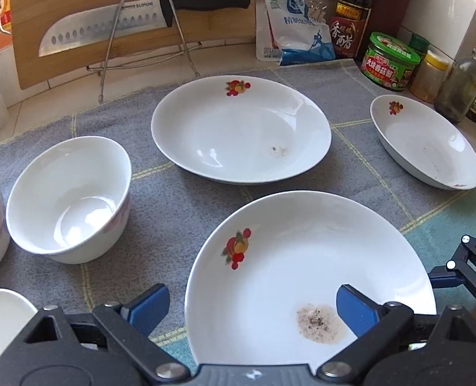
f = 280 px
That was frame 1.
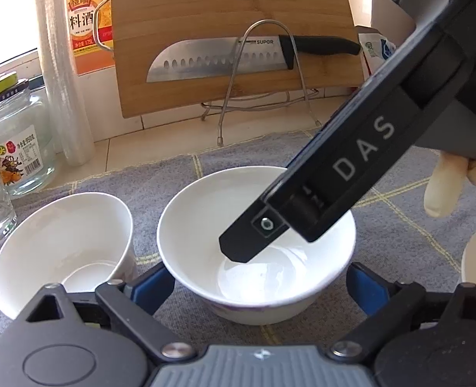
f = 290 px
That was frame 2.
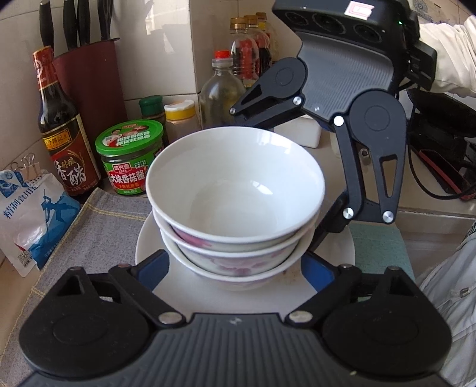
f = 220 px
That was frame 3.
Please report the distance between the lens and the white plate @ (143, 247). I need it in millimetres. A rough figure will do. 165
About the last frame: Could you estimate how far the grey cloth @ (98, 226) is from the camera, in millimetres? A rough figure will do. 241
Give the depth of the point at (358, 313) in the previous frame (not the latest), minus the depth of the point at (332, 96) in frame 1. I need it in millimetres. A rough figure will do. -223
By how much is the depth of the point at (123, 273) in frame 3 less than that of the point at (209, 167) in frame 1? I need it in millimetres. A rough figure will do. 178
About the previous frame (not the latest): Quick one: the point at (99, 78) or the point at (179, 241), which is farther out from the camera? point at (99, 78)
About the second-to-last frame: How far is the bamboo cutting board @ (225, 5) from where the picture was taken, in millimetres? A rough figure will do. 310
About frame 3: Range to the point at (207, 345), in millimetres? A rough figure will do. 46
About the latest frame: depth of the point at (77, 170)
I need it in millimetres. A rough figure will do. 249
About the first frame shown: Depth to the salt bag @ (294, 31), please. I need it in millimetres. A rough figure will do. 403
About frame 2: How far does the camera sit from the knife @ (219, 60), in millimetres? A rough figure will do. 318
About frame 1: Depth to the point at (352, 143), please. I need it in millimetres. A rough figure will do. 311
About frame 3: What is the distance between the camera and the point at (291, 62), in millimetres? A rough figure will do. 152
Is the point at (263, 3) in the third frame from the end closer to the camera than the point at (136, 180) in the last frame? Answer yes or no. no
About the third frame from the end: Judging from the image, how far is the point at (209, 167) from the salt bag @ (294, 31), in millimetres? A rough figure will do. 307
